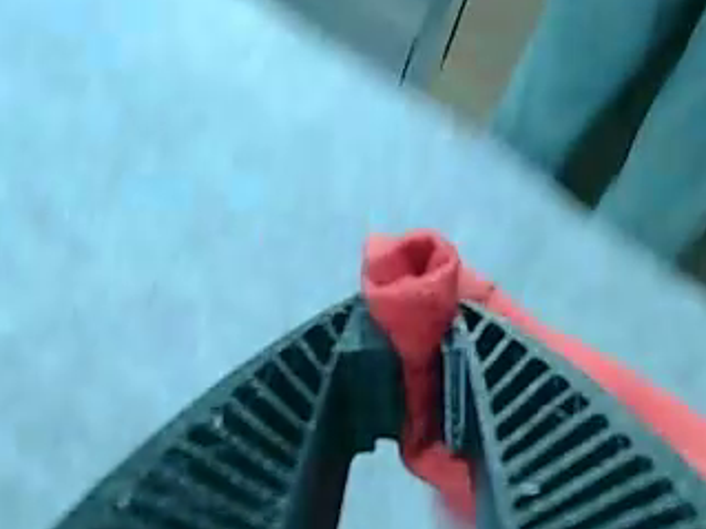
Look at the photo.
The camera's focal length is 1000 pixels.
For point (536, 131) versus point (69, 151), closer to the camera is point (69, 151).
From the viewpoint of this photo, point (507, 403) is 11.2 centimetres away.
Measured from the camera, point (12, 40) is 63.1 centimetres away.
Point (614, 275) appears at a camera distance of 62.5 centimetres.
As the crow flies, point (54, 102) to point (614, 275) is 35.4 centimetres.
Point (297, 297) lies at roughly 55.7 centimetres from the camera.
